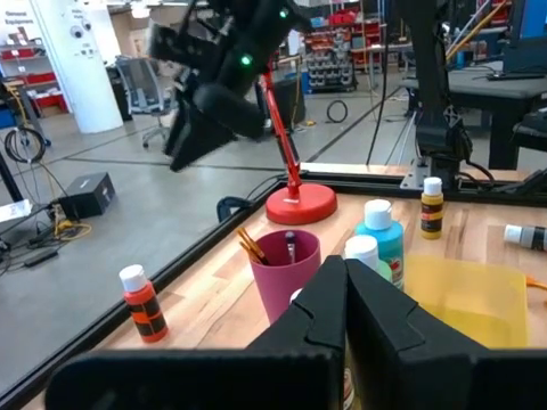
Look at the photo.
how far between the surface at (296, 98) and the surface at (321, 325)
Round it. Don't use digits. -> four hundred thirty-six centimetres
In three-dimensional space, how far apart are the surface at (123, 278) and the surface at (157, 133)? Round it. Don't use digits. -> four hundred seventy-eight centimetres
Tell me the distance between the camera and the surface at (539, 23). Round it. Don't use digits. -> eighty-three centimetres
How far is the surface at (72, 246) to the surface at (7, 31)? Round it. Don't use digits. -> four hundred eleven centimetres
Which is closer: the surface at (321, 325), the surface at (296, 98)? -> the surface at (321, 325)
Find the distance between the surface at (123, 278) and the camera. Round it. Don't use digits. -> forty-five centimetres
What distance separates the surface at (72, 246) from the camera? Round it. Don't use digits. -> two hundred seventy-one centimetres
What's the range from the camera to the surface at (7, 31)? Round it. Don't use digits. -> five hundred eighteen centimetres
